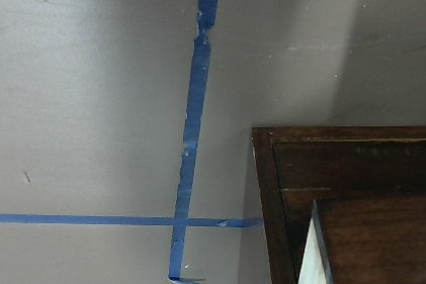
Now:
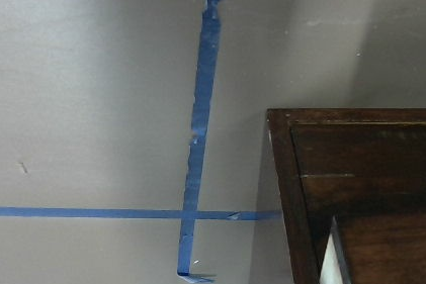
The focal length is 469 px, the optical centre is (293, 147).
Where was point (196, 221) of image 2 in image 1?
[187, 228]
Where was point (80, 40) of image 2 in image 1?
[83, 63]
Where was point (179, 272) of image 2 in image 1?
[170, 276]
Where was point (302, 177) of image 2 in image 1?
[282, 191]
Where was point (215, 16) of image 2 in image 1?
[205, 42]
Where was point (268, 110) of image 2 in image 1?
[253, 129]
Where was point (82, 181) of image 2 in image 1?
[81, 190]
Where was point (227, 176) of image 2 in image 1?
[216, 186]
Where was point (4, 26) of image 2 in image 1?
[15, 50]
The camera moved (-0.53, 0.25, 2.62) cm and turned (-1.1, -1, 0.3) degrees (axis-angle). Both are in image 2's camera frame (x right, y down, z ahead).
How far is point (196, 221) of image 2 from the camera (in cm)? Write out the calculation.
Match in image 1: (187, 228)
Lens distortion: small
With the camera's turn undone = (187, 228) rotated by (1.1, 1, -0.3) degrees = (196, 219)
Disparity in y = 219 - 221 = -2 px, too small to triangulate
Depth ≈ 35.1 cm
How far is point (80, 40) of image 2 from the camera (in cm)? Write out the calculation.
Match in image 1: (83, 63)
Lens distortion: small
With the camera's turn undone = (83, 63) rotated by (1.1, 1, -0.3) degrees = (92, 55)
Disparity in y = 55 - 40 = 15 px
Pixels from centre = 55 - 147 = -92 px
Depth = (focal length × move down - pixels from centre × move ahead) / disparity = (469 × 0.25 - (-92) × 2.62) / 15 = (117.25 - (-241.04)) / 15 = 358.29 / 15 = 23.9 cm
